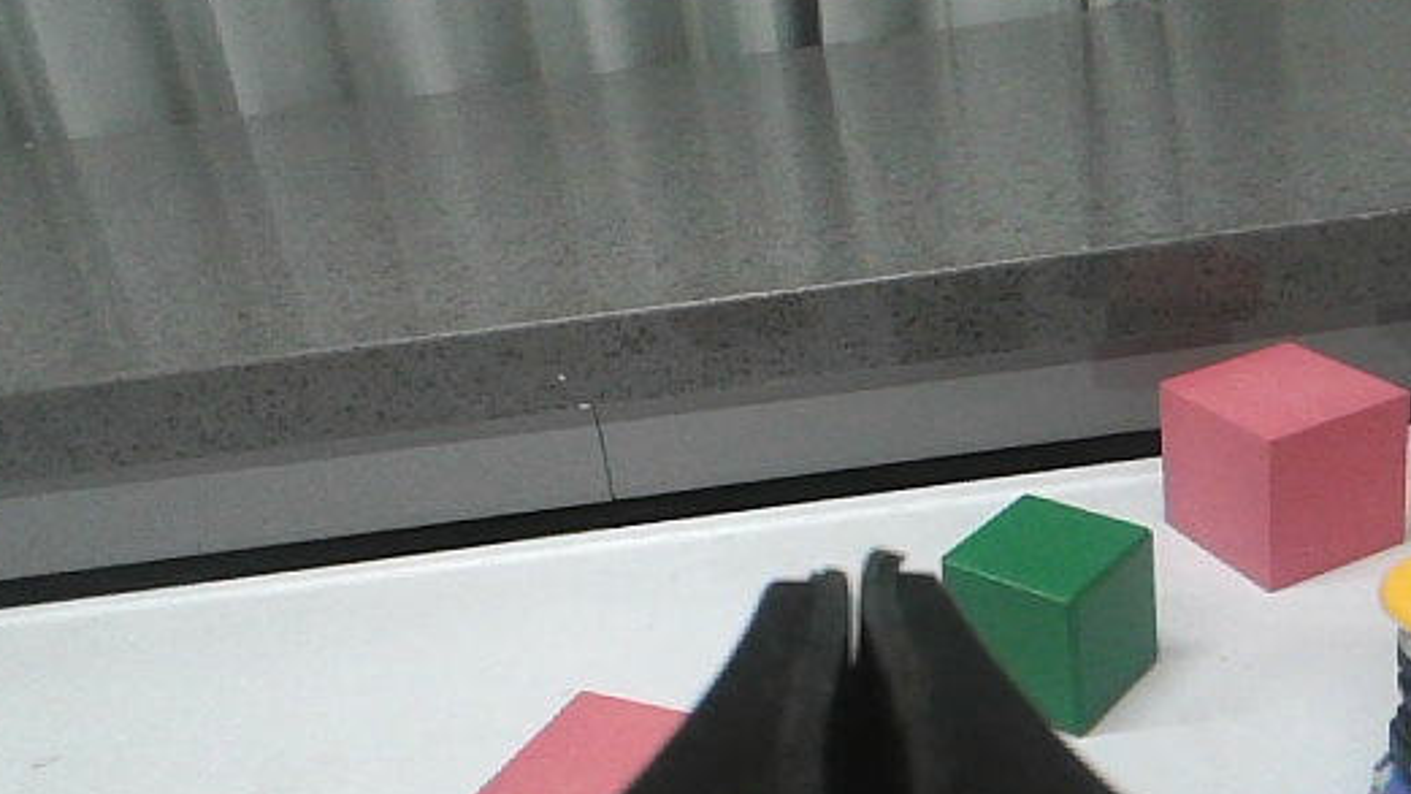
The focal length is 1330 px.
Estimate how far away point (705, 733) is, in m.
0.085
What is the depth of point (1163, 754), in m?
0.391
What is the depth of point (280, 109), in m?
1.176
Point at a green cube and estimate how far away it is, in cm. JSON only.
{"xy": [1049, 578], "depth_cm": 39.5}
